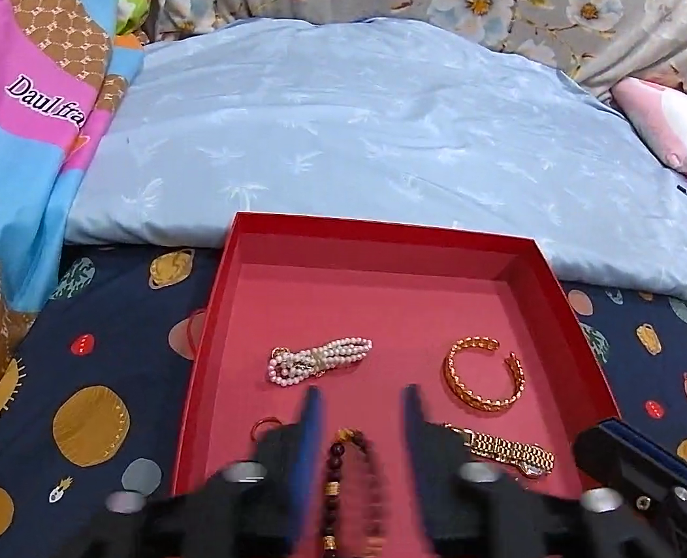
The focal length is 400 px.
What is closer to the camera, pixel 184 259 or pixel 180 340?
pixel 180 340

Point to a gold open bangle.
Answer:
(486, 374)

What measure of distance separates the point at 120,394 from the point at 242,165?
9.02 inches

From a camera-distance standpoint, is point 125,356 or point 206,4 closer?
point 125,356

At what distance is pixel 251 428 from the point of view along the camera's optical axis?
0.217 meters

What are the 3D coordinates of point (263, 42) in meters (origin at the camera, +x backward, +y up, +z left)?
(-0.720, 0.492, 0.170)

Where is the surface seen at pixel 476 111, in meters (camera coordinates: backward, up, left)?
(-0.588, 0.273, -0.213)

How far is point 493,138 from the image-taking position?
515 mm

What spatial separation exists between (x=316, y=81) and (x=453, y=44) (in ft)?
1.620

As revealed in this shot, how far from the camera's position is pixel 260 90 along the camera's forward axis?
1.683ft

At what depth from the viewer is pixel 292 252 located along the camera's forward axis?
30.7 centimetres

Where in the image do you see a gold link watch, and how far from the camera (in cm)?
(512, 449), 21.7 cm

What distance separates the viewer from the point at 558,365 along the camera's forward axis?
10.11 inches

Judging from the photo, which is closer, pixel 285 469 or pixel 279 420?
pixel 285 469

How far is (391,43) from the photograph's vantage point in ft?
2.684

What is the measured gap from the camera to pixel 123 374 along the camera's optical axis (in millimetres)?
229

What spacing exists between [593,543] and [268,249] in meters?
0.281

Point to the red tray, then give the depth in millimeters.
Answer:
(405,324), 288 millimeters

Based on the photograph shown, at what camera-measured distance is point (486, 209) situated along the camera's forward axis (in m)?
0.363

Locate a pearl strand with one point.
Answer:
(319, 361)

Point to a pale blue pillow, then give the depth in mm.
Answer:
(362,129), 452 mm

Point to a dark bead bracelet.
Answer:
(352, 504)

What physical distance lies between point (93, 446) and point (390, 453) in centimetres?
17.8
